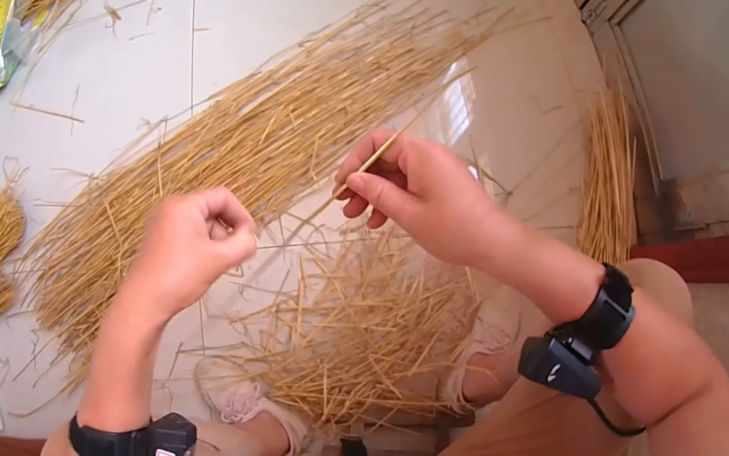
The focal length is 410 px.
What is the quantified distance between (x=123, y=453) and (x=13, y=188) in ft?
2.580

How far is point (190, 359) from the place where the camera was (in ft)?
2.163

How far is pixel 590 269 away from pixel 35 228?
95.9 centimetres

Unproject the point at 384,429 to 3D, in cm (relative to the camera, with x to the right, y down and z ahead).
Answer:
(4.5, 34.2, 64.4)

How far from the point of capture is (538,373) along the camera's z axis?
0.253 m

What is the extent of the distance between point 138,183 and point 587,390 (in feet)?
2.441

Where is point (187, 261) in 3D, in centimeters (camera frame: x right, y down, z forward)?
(-11.8, 2.1, 25.4)

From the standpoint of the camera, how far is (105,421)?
0.710 feet

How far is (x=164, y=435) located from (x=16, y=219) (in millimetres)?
727

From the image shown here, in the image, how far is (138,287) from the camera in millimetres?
238

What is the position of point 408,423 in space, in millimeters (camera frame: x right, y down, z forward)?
(87, 332, 649)

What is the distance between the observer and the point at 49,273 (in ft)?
2.121

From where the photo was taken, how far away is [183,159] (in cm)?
67.2

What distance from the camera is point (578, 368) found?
253mm

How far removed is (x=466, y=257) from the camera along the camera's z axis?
0.832ft

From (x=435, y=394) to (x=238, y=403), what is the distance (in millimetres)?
338

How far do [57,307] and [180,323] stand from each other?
0.269 meters

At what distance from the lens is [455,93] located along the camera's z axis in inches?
79.08
